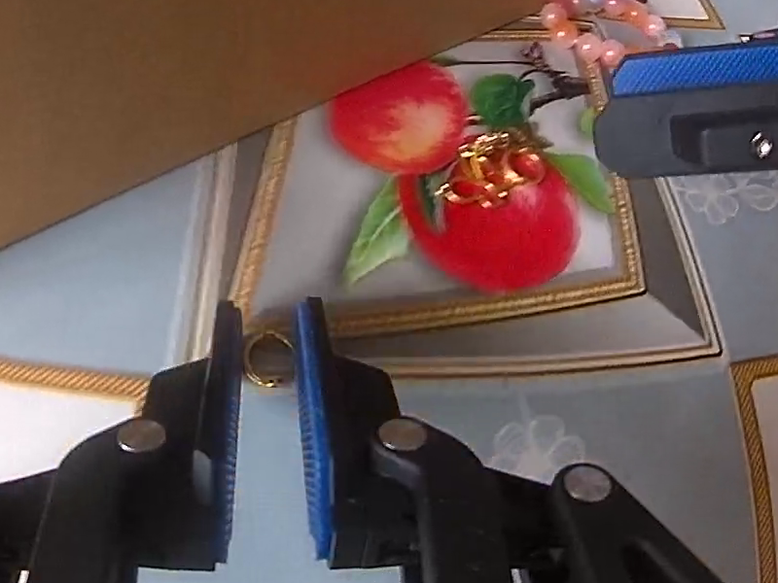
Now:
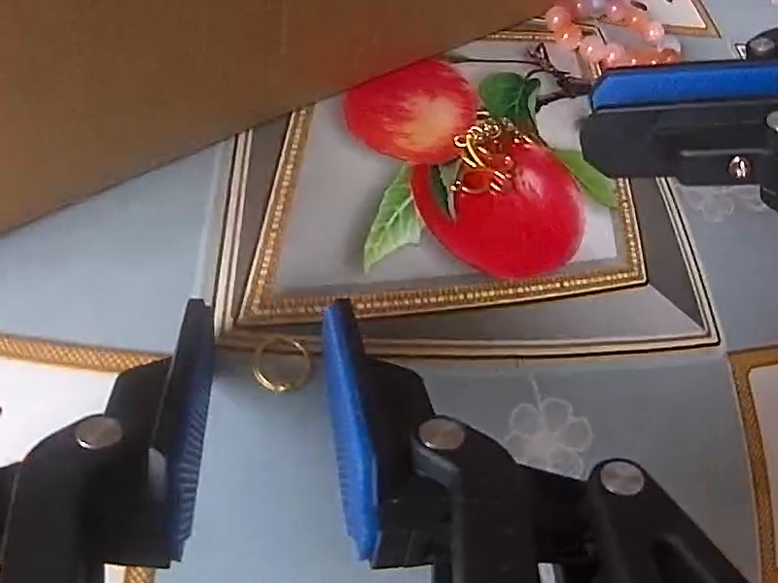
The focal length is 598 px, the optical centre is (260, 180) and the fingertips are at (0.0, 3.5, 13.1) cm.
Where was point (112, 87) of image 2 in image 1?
[81, 110]
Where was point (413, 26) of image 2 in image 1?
[401, 31]
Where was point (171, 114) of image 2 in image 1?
[151, 131]
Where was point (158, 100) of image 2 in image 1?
[131, 120]
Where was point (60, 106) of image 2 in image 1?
[30, 130]
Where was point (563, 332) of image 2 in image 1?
[556, 347]
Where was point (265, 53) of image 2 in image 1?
[246, 66]
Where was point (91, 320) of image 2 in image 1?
[74, 342]
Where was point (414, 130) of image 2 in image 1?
[402, 139]
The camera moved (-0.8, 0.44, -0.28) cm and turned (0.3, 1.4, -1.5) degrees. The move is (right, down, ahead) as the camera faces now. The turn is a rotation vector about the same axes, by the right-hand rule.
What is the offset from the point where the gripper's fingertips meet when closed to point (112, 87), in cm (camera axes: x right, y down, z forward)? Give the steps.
Same point in image 1: (81, 110)
Lens distortion: small
Corrected for the turn = (81, 110) rotated by (-0.3, -1.4, 1.5) degrees = (67, 108)
Shift in x = 67 − 112 = -45 px
Pixels from centre = 67 − 260 = -193 px
Depth = (focal length × move right − pixels from centre × move ahead) / shift = (598 × (-0.8) − (-193) × (-0.28)) / (-45) = (-478.4 − 54.04) / (-45) = -532.44 / (-45) = 11.8 cm
Right of the camera = (x − centre x) × depth / focal length = (112 − 260) × 11.8 / 598 = -2.9 cm
Down from the camera = (y − centre y) × depth / focal length = (87 − 180) × 11.8 / 598 = -1.8 cm
From the fingertips = (right, down, depth) − fingertips = (-2.9, -1.8, 11.8) − (0.0, 3.5, 13.1) = (-2.9, -5.3, -1.3) cm
Between the fingers? no
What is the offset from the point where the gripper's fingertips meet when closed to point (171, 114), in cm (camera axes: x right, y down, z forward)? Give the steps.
Same point in image 1: (151, 131)
Lens distortion: small
Corrected for the turn = (151, 131) rotated by (-0.3, -1.4, 1.5) degrees = (137, 131)
Shift in x = 137 − 171 = -34 px
Pixels from centre = 137 − 260 = -123 px
Depth = (focal length × move right − pixels from centre × move ahead) / shift = (598 × (-0.8) − (-123) × (-0.28)) / (-34) = (-478.4 − 34.44) / (-34) = -512.84 / (-34) = 15.1 cm
Right of the camera = (x − centre x) × depth / focal length = (171 − 260) × 15.1 / 598 = -2.2 cm
Down from the camera = (y − centre y) × depth / focal length = (114 − 180) × 15.1 / 598 = -1.7 cm
From the fingertips = (right, down, depth) − fingertips = (-2.2, -1.7, 15.1) − (0.0, 3.5, 13.1) = (-2.2, -5.2, 2.0) cm
Between the fingers? no
